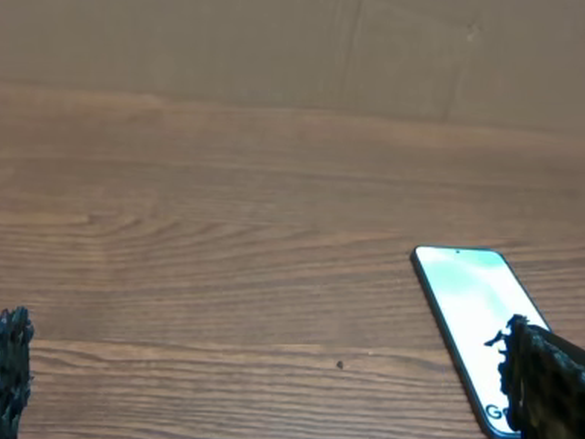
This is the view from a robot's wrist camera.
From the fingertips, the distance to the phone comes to 31.0 cm.
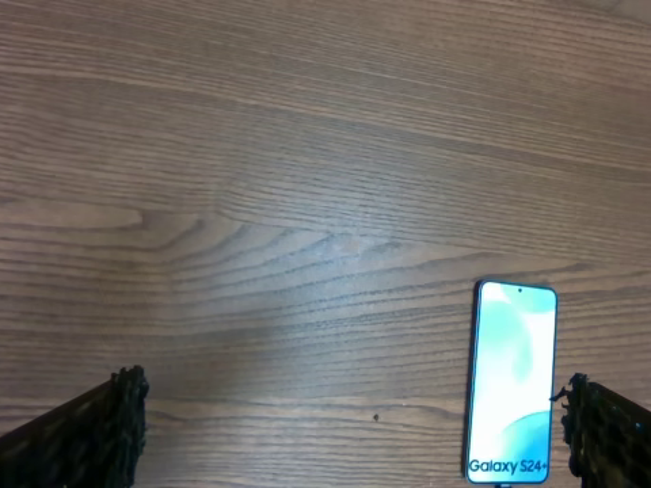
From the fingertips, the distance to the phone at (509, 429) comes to 30.1 cm.
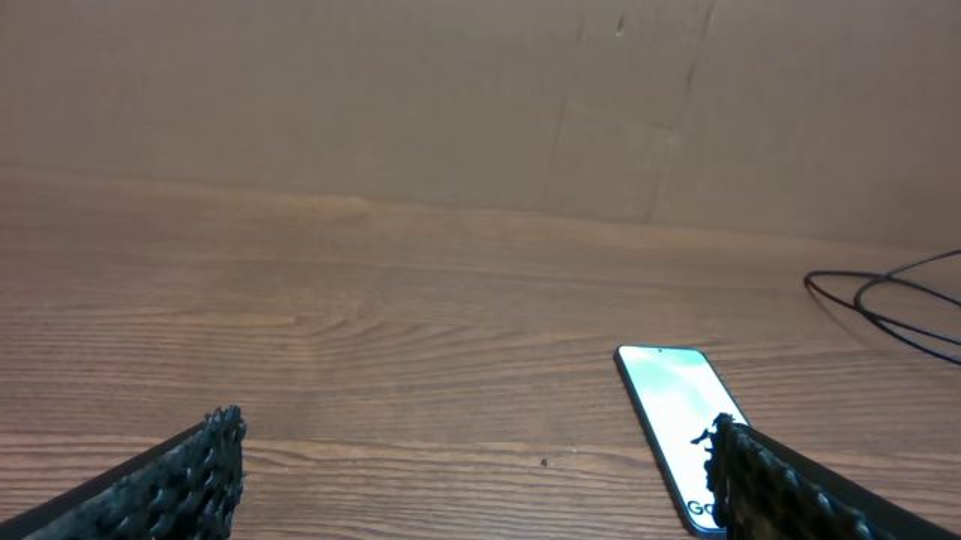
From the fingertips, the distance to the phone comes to 31.1 cm.
